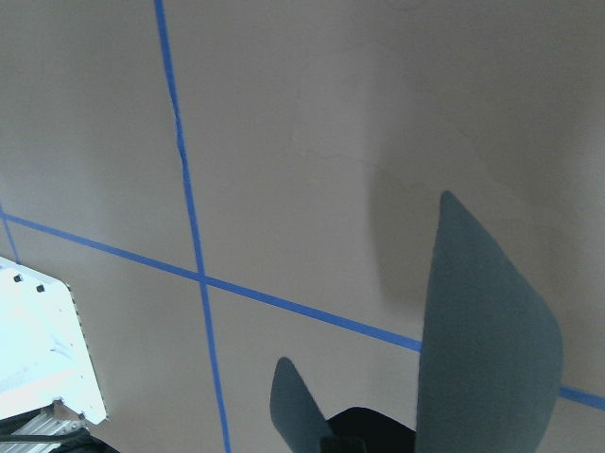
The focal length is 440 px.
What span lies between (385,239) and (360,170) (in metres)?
0.055

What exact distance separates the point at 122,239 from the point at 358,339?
295mm

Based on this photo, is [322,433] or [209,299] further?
[209,299]

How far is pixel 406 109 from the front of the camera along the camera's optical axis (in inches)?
11.13

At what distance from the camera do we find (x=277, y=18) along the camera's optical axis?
0.305 meters

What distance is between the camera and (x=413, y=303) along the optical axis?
1.088 ft

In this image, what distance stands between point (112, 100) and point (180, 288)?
0.203 metres

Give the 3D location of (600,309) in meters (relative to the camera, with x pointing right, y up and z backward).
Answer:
(0.183, -0.052, -0.266)

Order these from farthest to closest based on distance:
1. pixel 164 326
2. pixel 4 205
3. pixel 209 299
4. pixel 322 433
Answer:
pixel 4 205 → pixel 164 326 → pixel 209 299 → pixel 322 433

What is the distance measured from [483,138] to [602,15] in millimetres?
82

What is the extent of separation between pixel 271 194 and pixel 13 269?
504 mm

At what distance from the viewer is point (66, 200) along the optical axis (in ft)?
1.739

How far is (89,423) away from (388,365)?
0.617 meters

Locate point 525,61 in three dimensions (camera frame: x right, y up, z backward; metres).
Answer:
(0.123, 0.090, -0.240)

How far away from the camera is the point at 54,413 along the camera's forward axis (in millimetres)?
754

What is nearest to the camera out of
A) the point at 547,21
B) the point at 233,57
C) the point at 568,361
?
the point at 547,21

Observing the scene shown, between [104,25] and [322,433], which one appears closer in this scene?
[322,433]

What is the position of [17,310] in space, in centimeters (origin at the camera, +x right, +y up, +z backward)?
(-43.2, -13.1, -65.8)

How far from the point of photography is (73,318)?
2.039 feet

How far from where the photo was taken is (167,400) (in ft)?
1.885

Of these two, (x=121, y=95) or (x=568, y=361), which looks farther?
(x=121, y=95)

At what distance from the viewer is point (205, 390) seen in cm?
51.8

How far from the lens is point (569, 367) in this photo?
0.950 feet
